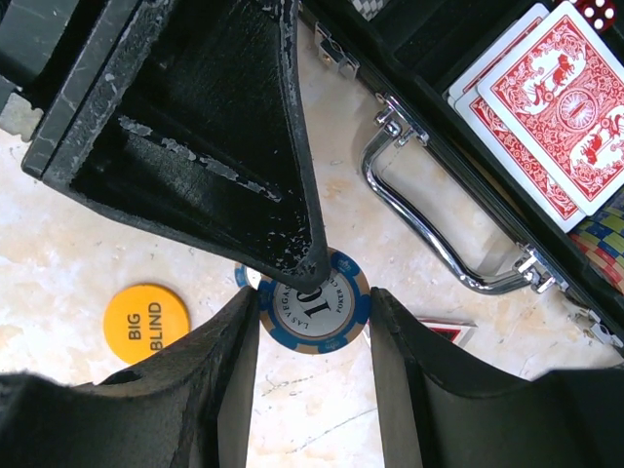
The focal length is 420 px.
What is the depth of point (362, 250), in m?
0.243
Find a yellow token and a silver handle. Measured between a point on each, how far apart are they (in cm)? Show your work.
Yellow token: pixel (145, 316), depth ≈ 24.0 cm
Silver handle: pixel (489, 285), depth ≈ 23.1 cm
Difference in the image plane ≈ 19.4 cm
Depth difference = 24.0 - 23.1 = 0.9 cm
Straight-line distance = sqrt(difference in the image plane^2 + depth difference^2) = sqrt(19.4^2 + 0.9^2) = 19.4 cm
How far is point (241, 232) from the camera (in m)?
0.124
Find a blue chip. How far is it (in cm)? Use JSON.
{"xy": [314, 321], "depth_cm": 14.7}
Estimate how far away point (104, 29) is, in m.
0.081
